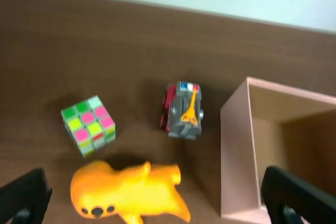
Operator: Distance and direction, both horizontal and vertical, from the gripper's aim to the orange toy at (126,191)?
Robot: Left by 3.7 centimeters, down by 14.2 centimeters
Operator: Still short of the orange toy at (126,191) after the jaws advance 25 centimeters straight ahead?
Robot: No
